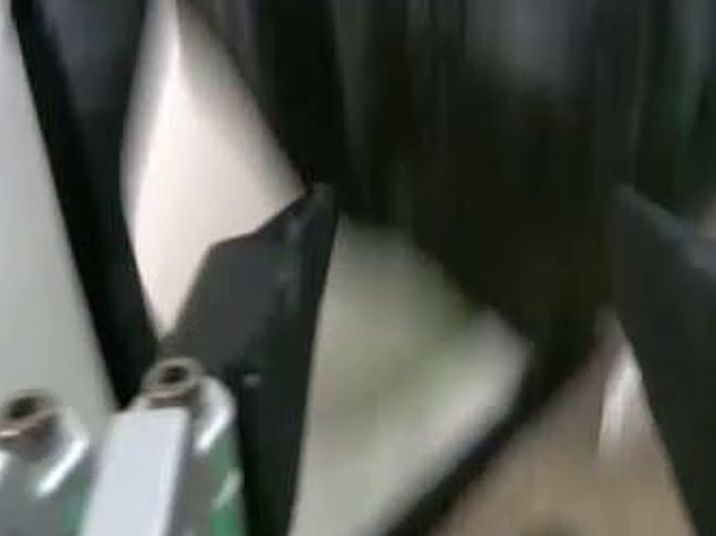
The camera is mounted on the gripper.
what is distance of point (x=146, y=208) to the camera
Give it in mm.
Roughly 465 mm.

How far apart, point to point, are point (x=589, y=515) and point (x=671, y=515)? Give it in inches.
Looks like 3.2 in.

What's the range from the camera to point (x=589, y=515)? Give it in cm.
Its depth is about 72.5 cm.

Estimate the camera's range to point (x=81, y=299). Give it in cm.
About 48.4 cm.

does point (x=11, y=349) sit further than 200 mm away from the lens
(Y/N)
Y

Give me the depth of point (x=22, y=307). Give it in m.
Roughly 0.457 m.

